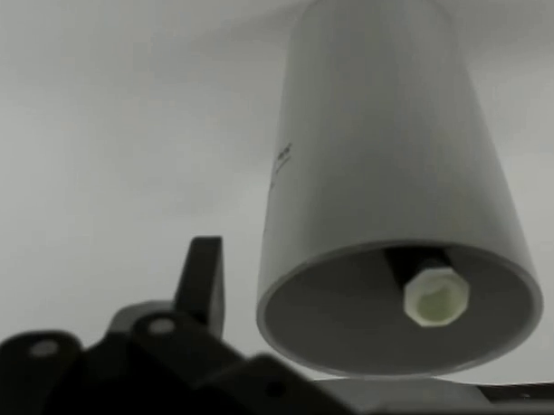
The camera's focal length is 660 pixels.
Can you estimate how wide the marker actually is? Answer: Around 1.4 cm, I'd say.
Can you tell how far the upright mug cup is from the camera? Answer: Roughly 19.7 cm from the viewpoint.
Check whether the width of the upright mug cup is under 20 cm. (yes/no) Answer: Yes
In the real world which is larger: the upright mug cup or the marker? Answer: The upright mug cup is the larger one.
The table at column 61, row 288 and the marker: which of them is farther from the lens? Answer: The farther one is the table.
